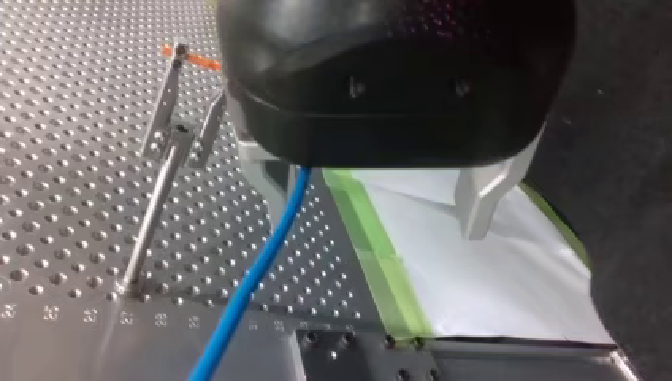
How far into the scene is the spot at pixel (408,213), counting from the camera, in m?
~0.553 metres.

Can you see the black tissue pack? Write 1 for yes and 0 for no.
0

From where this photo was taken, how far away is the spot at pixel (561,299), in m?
~0.583 metres.

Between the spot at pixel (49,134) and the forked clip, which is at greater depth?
The spot at pixel (49,134).

